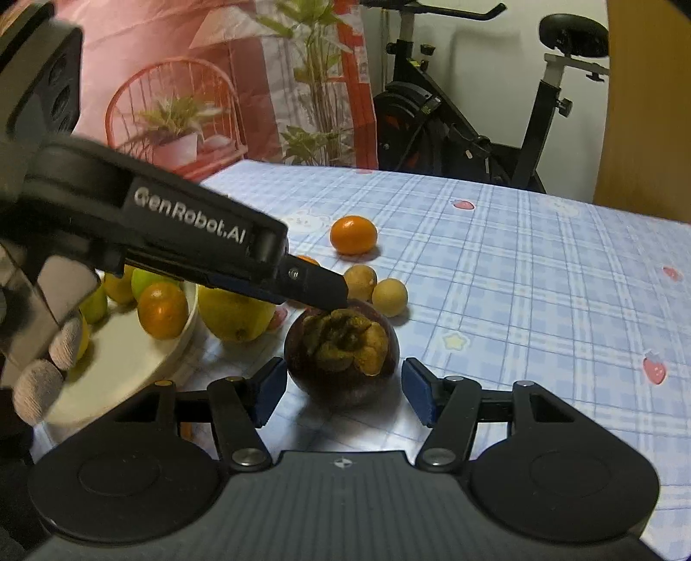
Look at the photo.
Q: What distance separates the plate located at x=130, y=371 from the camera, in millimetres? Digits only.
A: 206
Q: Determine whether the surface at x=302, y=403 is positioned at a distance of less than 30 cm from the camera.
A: Yes
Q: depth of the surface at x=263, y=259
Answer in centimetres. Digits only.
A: 9.3
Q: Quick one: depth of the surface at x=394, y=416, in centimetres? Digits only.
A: 16.7
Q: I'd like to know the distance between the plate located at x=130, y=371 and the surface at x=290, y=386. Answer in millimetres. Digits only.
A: 135
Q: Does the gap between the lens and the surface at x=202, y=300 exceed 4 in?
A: Yes
